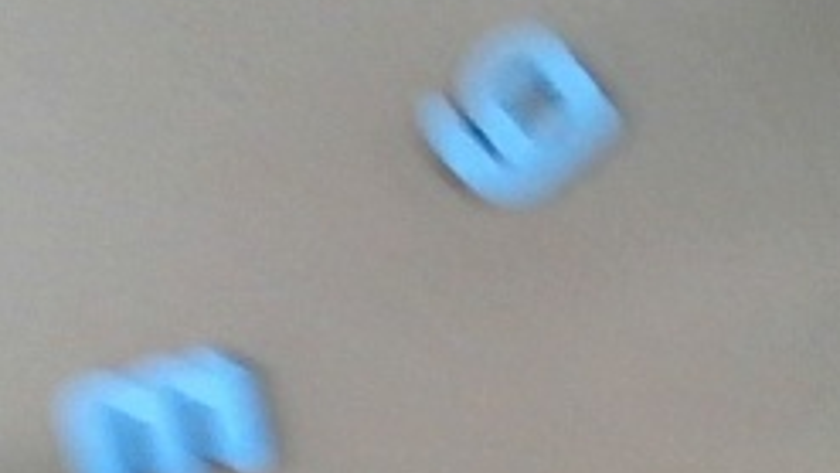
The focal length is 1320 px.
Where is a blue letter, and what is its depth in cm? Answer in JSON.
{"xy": [528, 124], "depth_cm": 26.1}
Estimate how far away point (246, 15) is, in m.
0.26
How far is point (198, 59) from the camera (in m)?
0.26
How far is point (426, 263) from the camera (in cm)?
26.9
